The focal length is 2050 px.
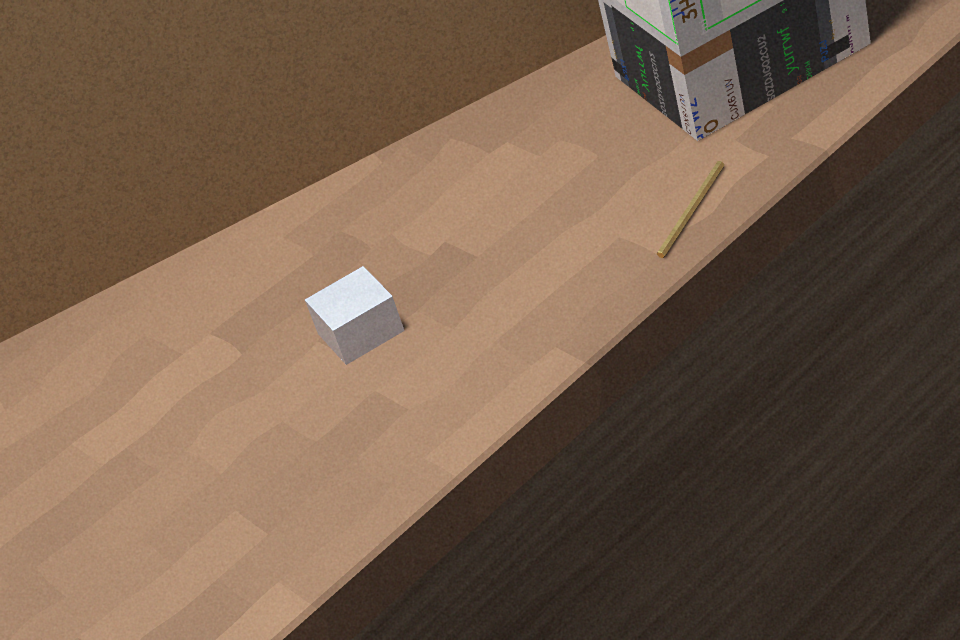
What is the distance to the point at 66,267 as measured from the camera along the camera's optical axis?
35.07 inches

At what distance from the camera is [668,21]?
84.9cm

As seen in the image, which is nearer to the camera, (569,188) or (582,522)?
(569,188)

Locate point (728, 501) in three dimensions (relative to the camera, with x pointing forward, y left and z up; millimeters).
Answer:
(1574, -191, -139)

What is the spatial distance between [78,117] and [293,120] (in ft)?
0.324

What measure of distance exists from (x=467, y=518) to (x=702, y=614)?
2.452 feet

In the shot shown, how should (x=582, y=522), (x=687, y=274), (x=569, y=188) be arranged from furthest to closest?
1. (x=582, y=522)
2. (x=569, y=188)
3. (x=687, y=274)

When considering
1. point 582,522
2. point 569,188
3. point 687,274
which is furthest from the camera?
point 582,522

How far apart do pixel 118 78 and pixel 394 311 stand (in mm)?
152

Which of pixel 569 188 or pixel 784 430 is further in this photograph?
pixel 784 430

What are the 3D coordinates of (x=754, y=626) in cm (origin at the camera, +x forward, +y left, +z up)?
(148.2, -19.8, -22.1)

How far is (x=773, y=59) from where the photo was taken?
883 mm

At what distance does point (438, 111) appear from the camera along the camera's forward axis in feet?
3.080

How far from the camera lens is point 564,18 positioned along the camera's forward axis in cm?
94.4

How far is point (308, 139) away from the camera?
2.998ft

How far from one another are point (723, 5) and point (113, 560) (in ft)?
1.101

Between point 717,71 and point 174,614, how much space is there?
1.060ft

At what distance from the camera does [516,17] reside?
3.054 ft

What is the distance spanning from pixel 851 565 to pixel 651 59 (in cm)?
71.0

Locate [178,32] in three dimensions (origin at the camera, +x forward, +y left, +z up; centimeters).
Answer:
(85.4, 12.6, 12.0)

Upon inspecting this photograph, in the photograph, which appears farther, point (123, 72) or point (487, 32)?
point (487, 32)

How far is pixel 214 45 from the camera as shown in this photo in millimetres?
866

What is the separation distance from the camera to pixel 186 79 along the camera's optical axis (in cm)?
86.8
